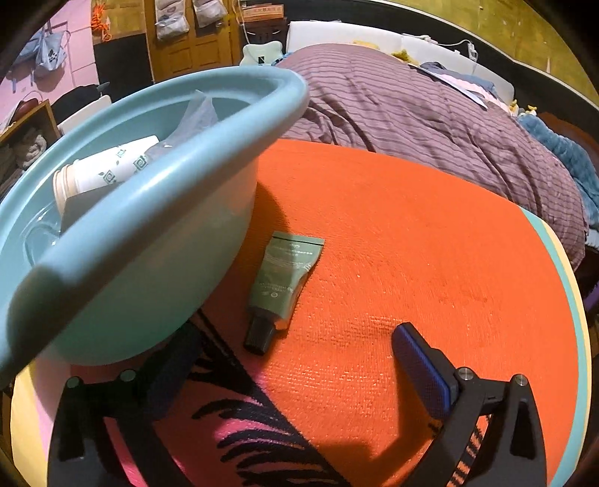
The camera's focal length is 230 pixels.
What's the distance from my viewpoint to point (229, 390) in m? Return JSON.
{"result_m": 0.092}
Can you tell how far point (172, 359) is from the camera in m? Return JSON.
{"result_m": 0.070}
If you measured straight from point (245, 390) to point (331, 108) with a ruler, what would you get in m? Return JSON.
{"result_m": 0.427}
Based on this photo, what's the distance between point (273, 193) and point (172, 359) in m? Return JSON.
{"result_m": 0.139}
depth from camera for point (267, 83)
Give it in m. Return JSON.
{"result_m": 0.096}
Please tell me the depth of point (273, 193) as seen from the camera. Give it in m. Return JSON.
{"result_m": 0.173}
